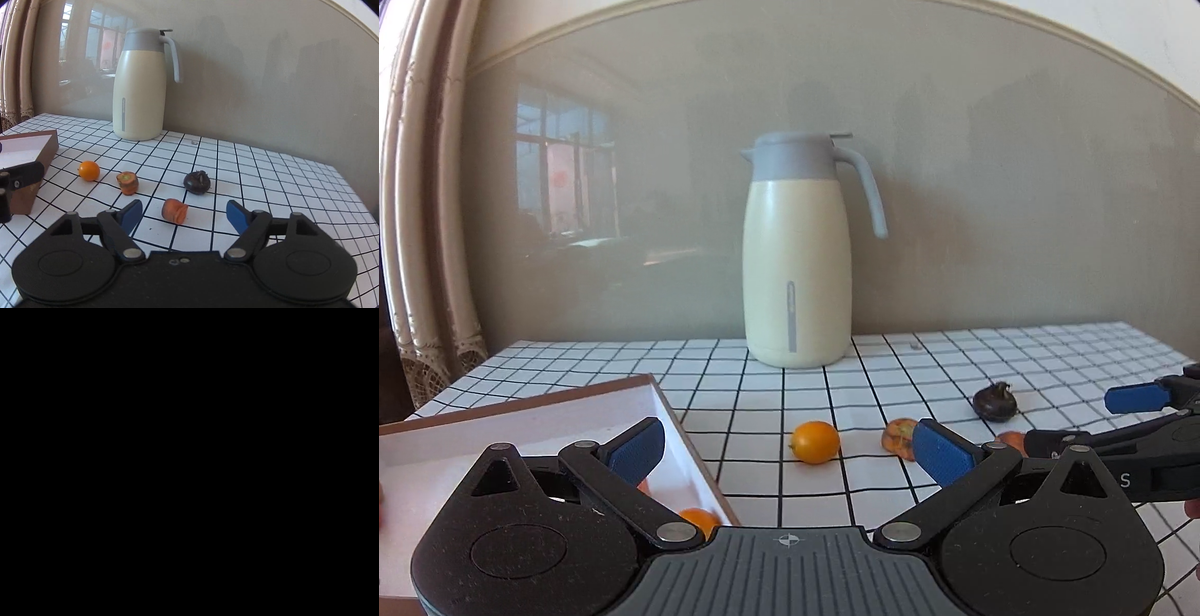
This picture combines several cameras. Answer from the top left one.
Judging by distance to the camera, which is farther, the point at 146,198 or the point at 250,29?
the point at 250,29

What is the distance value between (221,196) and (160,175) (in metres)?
0.113

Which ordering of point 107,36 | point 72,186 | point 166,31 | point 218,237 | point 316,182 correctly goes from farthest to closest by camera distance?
point 107,36 > point 316,182 > point 166,31 > point 72,186 > point 218,237

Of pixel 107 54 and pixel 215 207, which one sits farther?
pixel 107 54

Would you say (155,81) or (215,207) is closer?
(215,207)

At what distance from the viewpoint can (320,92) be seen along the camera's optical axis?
15.25 inches

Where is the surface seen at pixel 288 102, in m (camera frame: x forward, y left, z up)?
(0.427, -0.298, 0.167)

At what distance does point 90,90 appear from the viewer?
0.510 m

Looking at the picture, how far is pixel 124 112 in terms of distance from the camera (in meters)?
0.378

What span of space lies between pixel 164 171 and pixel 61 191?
0.188 meters

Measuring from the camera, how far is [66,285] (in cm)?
3.3

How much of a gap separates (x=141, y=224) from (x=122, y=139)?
0.870ft

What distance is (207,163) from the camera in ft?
1.225

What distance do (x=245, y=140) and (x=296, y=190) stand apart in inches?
9.05

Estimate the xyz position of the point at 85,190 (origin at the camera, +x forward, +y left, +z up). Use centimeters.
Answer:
(24.4, 15.8, -4.7)

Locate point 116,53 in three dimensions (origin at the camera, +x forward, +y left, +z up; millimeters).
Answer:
(445, 214, 333)

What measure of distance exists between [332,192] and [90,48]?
0.835 meters

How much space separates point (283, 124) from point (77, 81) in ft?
2.310

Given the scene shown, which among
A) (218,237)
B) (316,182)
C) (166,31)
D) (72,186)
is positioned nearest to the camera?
(218,237)

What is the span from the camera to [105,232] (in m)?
0.068

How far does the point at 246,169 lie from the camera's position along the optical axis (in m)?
0.371

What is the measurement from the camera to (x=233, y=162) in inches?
15.28

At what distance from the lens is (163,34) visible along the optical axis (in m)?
0.338
